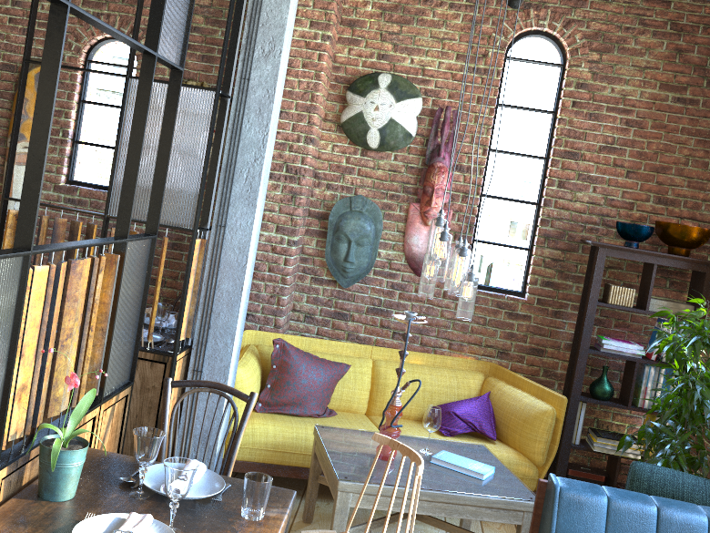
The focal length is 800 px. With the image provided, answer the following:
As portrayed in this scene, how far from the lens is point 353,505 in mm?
3522

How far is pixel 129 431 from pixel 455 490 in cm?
153

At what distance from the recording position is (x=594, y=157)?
17.3 ft

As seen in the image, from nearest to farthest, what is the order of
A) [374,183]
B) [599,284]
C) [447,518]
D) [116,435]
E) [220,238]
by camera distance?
[116,435] → [220,238] → [447,518] → [599,284] → [374,183]

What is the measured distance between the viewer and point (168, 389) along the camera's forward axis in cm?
306

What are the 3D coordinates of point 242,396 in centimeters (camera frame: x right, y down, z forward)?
(-43, 49, 308)

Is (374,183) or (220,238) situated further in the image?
(374,183)

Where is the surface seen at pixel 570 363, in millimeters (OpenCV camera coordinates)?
(1387, 618, 5291)

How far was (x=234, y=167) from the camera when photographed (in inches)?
155

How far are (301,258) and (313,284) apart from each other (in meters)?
0.20

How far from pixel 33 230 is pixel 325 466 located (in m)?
2.16

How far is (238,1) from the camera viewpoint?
387 centimetres

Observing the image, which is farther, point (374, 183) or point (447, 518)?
point (374, 183)

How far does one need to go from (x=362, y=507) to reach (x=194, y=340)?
1.17 meters

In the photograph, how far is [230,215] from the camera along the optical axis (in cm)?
395

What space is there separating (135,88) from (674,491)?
3136 mm

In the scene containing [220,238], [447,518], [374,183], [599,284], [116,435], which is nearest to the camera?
[116,435]

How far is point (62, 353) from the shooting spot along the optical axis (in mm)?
2489

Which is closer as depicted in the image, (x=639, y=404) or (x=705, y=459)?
(x=705, y=459)

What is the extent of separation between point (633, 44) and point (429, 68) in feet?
4.34

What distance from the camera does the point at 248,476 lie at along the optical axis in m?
2.43

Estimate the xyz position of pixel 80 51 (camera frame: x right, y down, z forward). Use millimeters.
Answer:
(-1928, -1505, 5470)

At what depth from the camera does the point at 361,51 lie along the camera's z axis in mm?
5334
